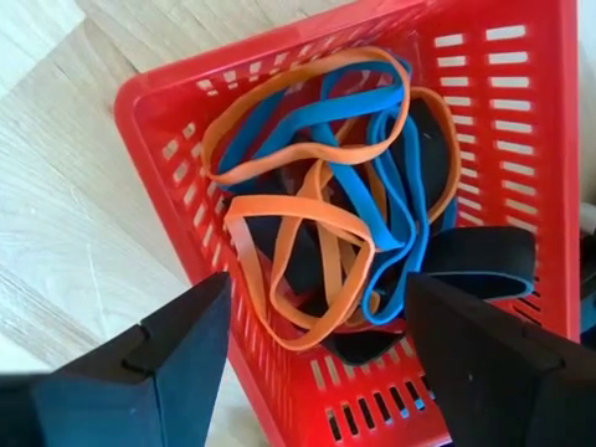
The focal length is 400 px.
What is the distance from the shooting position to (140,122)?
93mm

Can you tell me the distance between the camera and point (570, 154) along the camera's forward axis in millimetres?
115

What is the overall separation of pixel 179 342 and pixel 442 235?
0.111m

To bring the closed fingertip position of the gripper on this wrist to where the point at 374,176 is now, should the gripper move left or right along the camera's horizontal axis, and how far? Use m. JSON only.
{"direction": "right", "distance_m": 0.018}

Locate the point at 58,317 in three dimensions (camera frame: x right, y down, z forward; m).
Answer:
(-0.102, 0.040, 0.168)

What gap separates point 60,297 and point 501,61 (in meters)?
0.184

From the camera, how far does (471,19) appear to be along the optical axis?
0.412 feet

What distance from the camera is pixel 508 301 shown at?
16.5cm

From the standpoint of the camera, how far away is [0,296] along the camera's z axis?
0.160 meters

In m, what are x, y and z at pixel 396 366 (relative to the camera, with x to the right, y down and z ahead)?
(0.043, 0.063, 0.177)

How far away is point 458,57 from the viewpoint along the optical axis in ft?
0.450

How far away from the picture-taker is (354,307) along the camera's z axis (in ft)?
0.491

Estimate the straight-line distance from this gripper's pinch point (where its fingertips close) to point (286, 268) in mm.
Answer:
41

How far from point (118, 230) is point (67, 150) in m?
0.035

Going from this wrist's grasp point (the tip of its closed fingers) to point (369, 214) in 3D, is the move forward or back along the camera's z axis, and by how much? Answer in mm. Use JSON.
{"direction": "forward", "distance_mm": 22}

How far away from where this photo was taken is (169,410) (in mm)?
63

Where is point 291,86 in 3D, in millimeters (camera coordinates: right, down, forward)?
(-3, -50, 146)

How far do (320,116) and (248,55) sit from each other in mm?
38

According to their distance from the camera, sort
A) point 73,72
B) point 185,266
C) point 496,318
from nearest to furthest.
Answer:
point 496,318 < point 185,266 < point 73,72

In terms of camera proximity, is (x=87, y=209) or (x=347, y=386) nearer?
(x=87, y=209)

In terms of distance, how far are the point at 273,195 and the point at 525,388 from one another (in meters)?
0.084

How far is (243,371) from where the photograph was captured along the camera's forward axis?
0.123m

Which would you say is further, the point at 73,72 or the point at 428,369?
the point at 73,72

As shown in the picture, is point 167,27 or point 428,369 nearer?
point 428,369

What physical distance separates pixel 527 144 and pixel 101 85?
0.142 metres

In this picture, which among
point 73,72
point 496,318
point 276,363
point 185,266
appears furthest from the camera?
point 276,363

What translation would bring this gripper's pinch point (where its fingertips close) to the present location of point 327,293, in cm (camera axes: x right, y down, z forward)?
(0.4, 0.8, 4.2)
